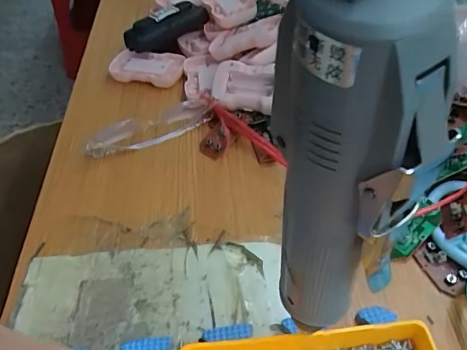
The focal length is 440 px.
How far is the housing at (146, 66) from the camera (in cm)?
52.7
